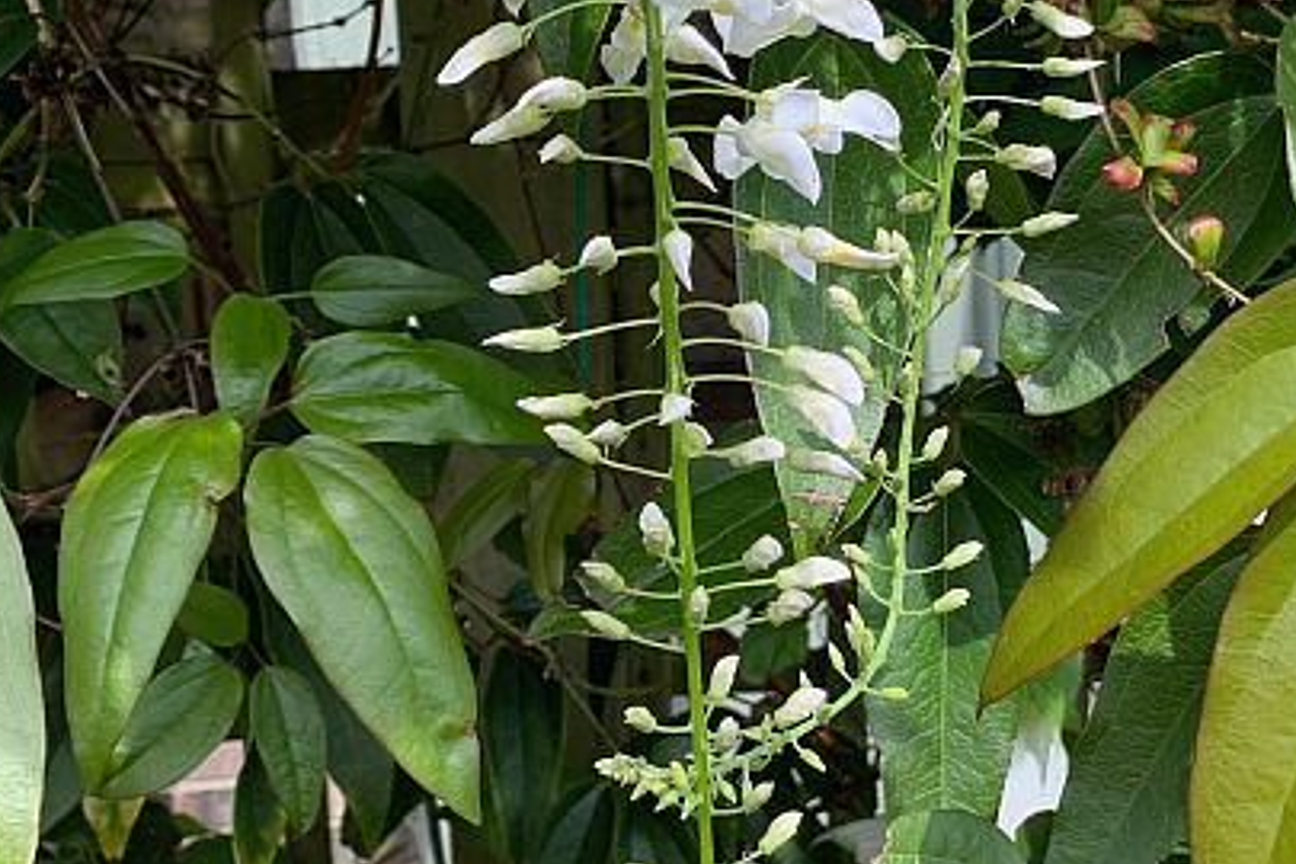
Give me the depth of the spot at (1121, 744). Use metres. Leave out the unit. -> 0.563
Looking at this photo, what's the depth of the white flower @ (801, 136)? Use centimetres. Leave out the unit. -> 49.8
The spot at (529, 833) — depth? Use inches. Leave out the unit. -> 30.1
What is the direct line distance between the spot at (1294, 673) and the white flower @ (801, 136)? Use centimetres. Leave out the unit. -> 10.5
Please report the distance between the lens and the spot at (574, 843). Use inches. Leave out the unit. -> 29.7
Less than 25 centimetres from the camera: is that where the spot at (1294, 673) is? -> no
